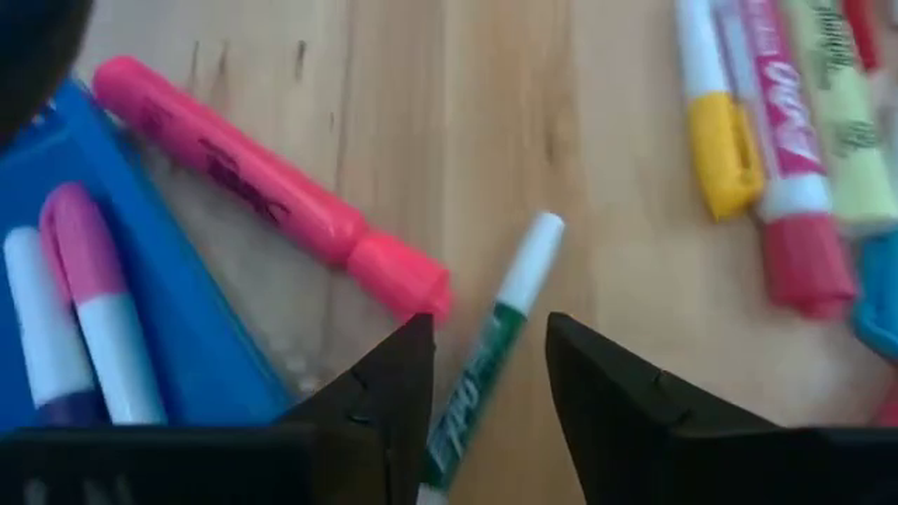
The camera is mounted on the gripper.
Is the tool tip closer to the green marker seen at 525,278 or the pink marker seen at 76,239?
the green marker
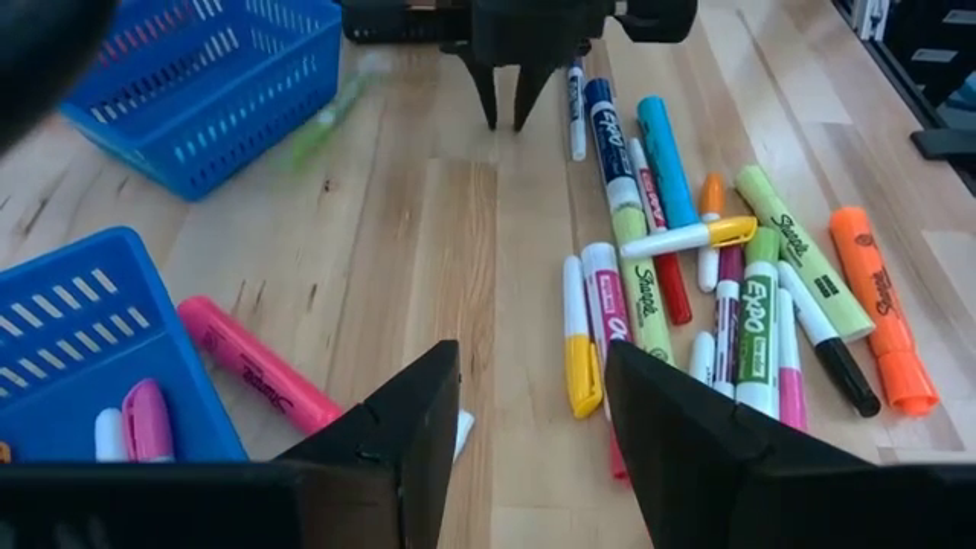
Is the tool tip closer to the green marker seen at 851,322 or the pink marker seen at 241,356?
the pink marker
